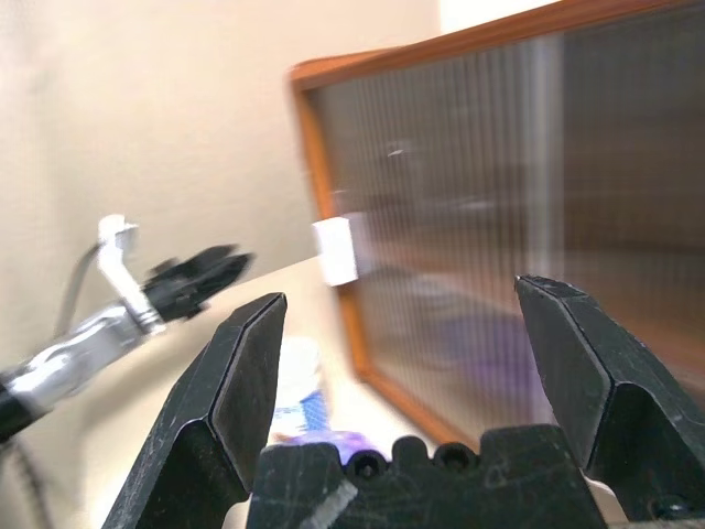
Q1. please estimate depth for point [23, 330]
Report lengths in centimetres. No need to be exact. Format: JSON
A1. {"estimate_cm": 74}

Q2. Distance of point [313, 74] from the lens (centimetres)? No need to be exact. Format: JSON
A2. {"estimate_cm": 34}

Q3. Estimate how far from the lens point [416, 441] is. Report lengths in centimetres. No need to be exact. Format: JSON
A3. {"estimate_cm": 6}

